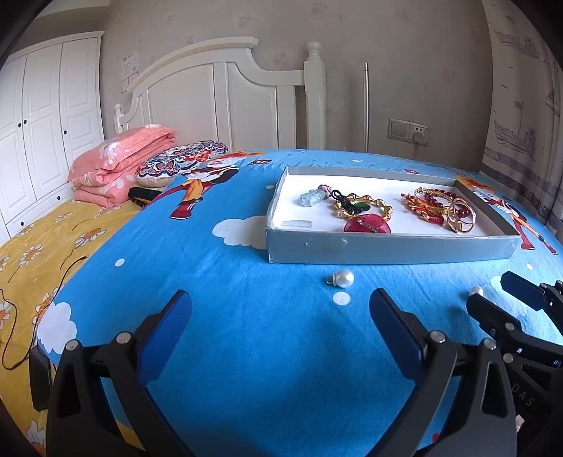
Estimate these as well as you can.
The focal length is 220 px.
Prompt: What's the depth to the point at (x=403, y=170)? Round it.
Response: Roughly 15 in.

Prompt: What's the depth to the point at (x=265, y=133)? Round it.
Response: Roughly 35 in.

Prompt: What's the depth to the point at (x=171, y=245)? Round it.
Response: Roughly 8 in.

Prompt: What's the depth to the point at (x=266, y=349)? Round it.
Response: Roughly 4 in.

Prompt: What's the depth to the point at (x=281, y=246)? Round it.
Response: Roughly 6 in.

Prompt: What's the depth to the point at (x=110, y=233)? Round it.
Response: Roughly 21 in.

